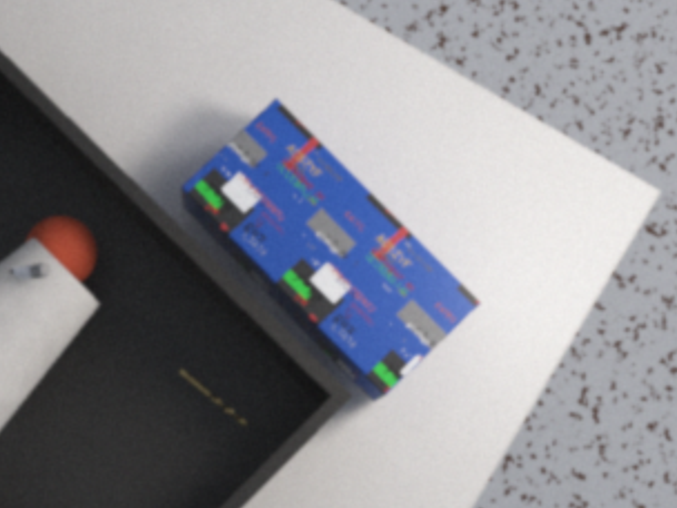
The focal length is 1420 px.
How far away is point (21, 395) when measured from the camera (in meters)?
0.759

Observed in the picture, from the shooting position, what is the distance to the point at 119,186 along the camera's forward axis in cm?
78.3

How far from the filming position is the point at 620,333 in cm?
167.5

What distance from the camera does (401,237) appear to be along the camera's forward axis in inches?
32.04

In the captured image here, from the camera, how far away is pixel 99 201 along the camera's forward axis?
33.58 inches

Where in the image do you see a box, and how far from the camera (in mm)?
(326, 250), 808 mm

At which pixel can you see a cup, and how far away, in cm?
[1, 335], 74.0 cm
